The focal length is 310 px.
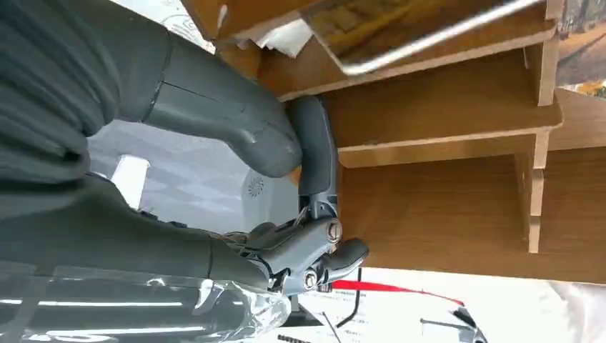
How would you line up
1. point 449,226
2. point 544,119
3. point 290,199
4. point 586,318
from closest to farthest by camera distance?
point 544,119
point 449,226
point 586,318
point 290,199

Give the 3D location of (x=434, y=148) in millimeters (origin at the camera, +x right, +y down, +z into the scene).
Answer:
(71, -13, 168)

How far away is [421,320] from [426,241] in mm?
6294

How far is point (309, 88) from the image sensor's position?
4.56 inches

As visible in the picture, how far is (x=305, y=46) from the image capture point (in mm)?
124

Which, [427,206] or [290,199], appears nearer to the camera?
[427,206]

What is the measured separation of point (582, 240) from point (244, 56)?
166mm

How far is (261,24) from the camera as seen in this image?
0.343 feet

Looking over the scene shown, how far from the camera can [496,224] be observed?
0.501 ft

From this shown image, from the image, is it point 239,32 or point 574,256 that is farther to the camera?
point 574,256

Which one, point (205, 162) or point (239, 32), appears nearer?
point (239, 32)

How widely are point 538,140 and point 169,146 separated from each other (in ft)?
8.279

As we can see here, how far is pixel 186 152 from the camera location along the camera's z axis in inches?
96.26

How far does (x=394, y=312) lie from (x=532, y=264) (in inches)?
213.44

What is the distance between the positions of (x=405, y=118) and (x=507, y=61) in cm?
3.9

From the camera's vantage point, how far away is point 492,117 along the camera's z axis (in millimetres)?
103

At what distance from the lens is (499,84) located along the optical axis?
0.349 ft

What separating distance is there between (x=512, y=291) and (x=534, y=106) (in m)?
0.568

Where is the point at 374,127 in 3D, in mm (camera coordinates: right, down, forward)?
(29, -19, 127)

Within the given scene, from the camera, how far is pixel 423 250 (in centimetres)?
16.3

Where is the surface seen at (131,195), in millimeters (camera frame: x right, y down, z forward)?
(-1448, 184, 2583)

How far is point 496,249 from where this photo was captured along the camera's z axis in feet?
0.486

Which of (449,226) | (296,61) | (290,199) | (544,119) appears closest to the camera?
(544,119)
